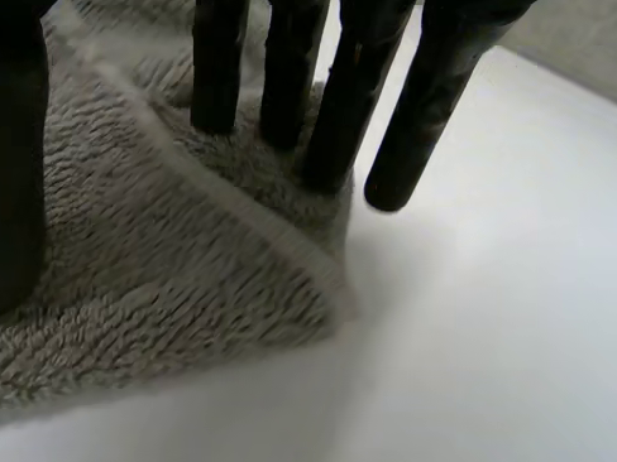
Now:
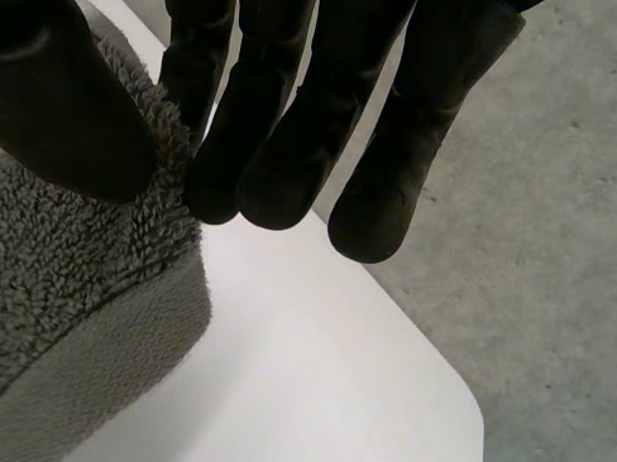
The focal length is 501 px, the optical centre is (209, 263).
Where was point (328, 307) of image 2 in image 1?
out of view
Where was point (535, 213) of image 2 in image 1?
out of view
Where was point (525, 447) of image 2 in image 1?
out of view
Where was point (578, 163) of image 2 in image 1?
out of view
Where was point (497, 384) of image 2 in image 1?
out of view
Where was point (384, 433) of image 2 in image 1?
out of view
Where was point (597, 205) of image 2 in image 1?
out of view
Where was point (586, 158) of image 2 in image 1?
out of view
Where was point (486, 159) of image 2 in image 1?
out of view
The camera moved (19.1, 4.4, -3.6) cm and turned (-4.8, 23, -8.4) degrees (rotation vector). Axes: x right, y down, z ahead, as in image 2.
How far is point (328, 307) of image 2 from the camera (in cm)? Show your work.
Same point in image 1: out of view, so can't triangulate
Estimated depth ≈ 48.7 cm
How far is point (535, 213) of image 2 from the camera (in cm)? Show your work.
Same point in image 1: out of view, so can't triangulate
Estimated depth ≈ 50.0 cm
